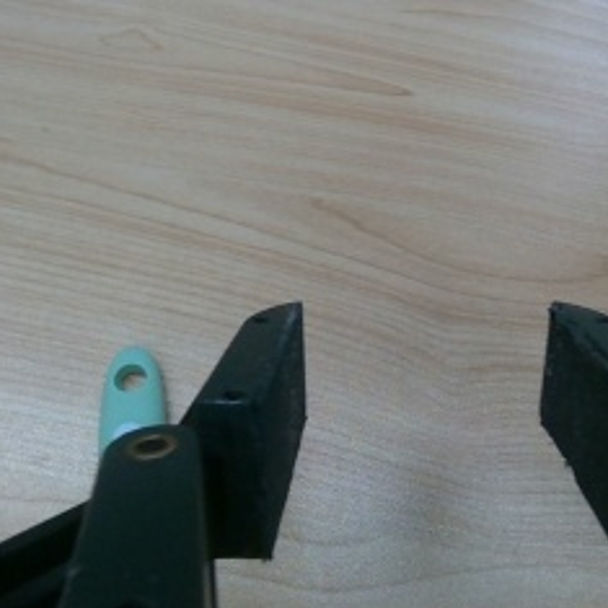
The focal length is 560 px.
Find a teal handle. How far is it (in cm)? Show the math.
Pixel: (135, 407)
Opposite edges: (102, 399), (164, 399)
Size in pixels = 164 − 102 = 62 px
Physical size ≈ 1.5 cm
Depth = focal length × physical size / size in pixels = 560 × 1.5 / 62 = 13.5 cm
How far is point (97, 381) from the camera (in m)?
0.145
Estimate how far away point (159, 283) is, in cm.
15.9
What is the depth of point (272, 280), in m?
0.165
